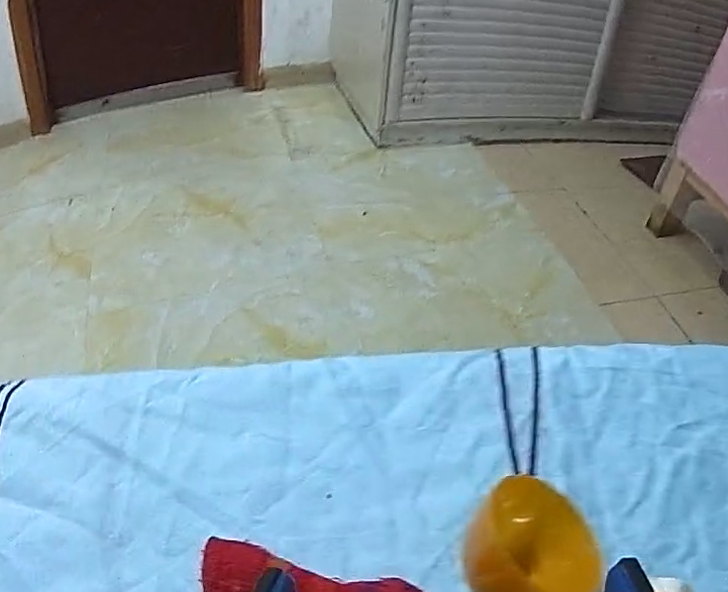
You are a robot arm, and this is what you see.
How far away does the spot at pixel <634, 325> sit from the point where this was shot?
That's 137 centimetres.
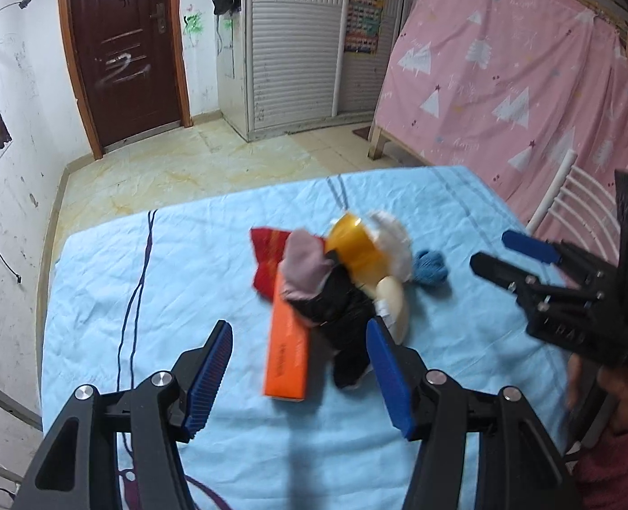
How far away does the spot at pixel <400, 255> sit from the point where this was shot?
That's 19 centimetres.
